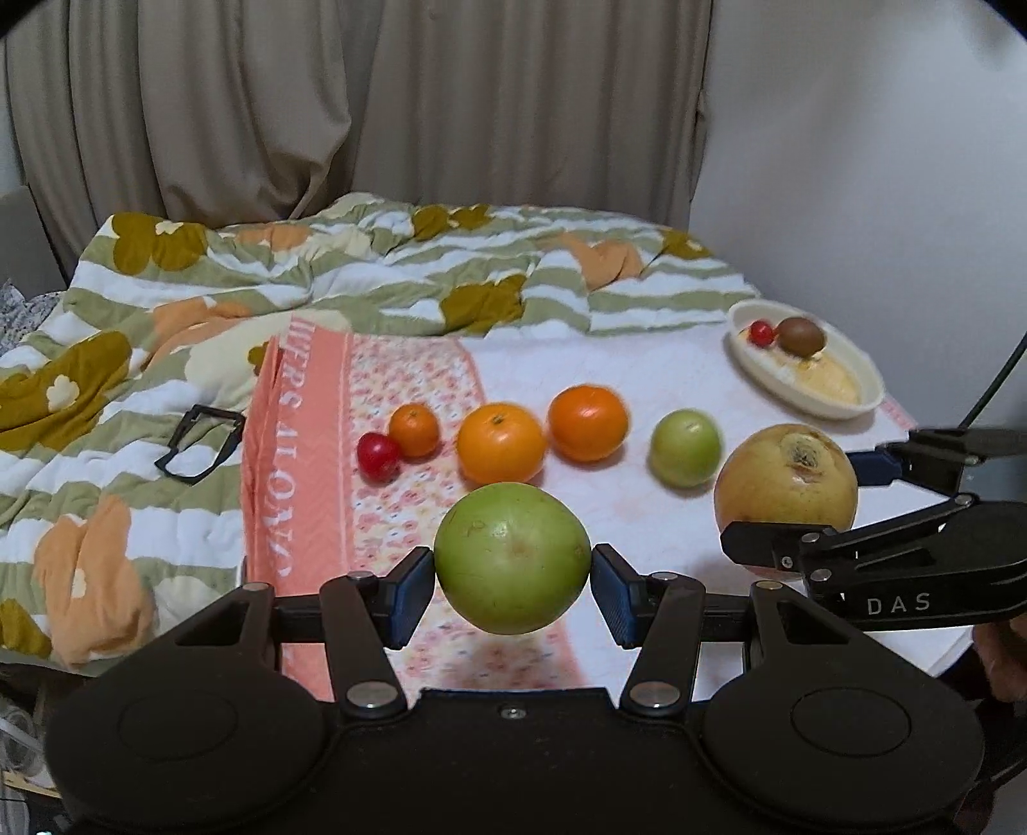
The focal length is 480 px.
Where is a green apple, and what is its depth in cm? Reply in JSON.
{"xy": [686, 448], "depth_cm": 30.7}
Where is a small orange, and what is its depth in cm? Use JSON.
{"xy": [590, 421], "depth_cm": 32.2}
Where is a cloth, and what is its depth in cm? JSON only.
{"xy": [315, 523], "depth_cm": 28.5}
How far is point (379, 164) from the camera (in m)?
1.195
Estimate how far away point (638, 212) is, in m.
1.527
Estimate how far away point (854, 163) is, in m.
0.753
